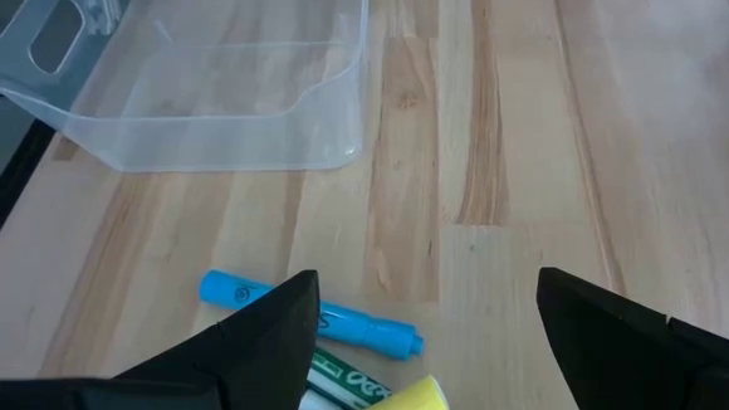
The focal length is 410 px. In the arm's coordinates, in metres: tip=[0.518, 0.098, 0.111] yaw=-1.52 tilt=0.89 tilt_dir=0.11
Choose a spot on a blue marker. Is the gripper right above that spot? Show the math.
Blue marker: at (360, 328)
Where the gripper would land: (440, 372)
Offset right in the image ≈ -0.039 m
Offset up in the image ≈ 0.018 m
Image right, in the arm's axes = (cos(yaw), sin(yaw)) = (cos(-1.52), sin(-1.52)) = (0.051, -0.999)
Image up, in the arm's axes = (-sin(yaw), cos(yaw)) = (0.999, 0.051)
Move = offset right × image right + offset up × image up = -0.039 × (0.051, -0.999) + 0.018 × (0.999, 0.051) = (0.016, 0.040) m
Goal = tip + move = (0.518, 0.098) + (0.016, 0.040) = (0.534, 0.138) m
Length of the move = √(0.016² + 0.040²) = 0.043 m
Lined up (within 0.02 m)? 0.043 ≥ 0.02, so no
